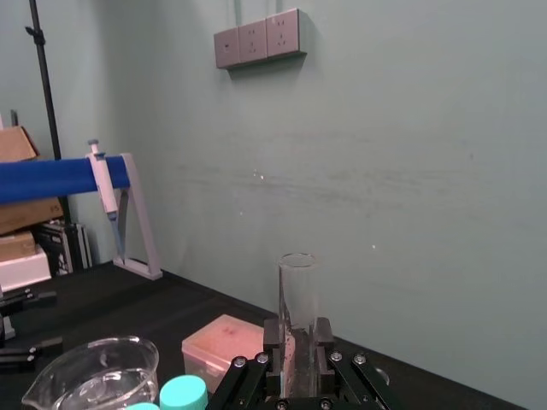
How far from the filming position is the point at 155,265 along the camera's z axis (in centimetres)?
75.5

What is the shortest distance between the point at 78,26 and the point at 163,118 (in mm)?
650

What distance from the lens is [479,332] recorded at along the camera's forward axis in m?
0.66

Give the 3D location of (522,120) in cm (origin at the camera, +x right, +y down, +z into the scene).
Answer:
(41.1, -15.1, 55.7)

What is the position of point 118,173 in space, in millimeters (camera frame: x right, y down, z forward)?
(-336, -78, 712)

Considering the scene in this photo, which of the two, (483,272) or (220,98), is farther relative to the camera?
(220,98)

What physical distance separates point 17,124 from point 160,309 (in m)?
2.05

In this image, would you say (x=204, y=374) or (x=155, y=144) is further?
(x=155, y=144)

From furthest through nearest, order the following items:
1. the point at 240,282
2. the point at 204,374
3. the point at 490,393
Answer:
the point at 240,282
the point at 490,393
the point at 204,374

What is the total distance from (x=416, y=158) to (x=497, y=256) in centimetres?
23.5

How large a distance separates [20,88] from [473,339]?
2.37 meters

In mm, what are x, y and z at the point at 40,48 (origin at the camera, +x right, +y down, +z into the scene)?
(-698, -480, 986)

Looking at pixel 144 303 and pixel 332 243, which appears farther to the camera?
pixel 332 243

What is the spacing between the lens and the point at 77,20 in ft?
4.44

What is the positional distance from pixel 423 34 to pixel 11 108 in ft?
7.68

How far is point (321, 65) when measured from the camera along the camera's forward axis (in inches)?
29.66

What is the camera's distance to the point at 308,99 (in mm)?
790

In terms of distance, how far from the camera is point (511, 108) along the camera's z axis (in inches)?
22.19

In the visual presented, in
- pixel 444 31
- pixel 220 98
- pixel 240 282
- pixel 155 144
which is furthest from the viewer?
pixel 155 144

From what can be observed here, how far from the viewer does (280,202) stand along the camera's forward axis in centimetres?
90.2

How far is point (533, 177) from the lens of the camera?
56.2cm

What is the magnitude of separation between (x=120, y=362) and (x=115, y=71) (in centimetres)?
123.4

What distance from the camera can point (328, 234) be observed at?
831mm
